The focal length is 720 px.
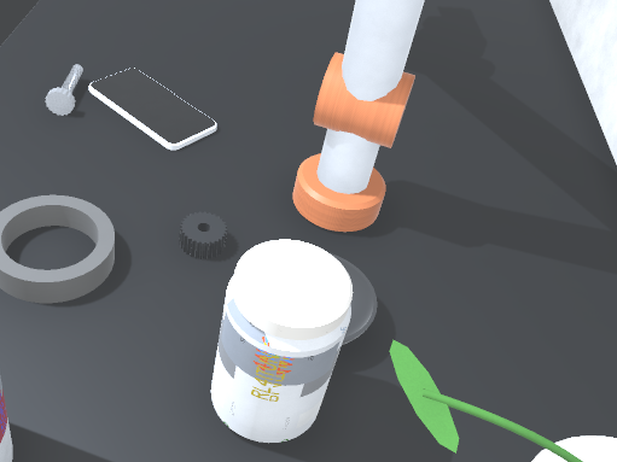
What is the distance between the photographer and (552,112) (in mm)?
907

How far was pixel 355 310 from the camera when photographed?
0.586m

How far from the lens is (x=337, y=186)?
2.139 feet

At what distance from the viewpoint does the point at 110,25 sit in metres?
0.875

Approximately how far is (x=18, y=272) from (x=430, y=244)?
1.204 ft

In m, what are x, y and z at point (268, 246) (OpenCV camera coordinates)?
(-0.025, 0.010, 0.453)

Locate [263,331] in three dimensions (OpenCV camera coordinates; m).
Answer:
(-0.026, 0.059, 0.418)

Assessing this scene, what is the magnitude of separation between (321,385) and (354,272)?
0.149 meters

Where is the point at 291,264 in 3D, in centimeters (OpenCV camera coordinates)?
(-1.1, 2.1, 44.5)

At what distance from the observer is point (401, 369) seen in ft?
1.085

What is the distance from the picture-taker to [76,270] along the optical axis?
21.37 inches

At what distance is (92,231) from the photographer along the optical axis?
596 millimetres

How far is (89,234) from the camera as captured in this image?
1.976 ft

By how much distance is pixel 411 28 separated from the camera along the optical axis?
0.540 meters
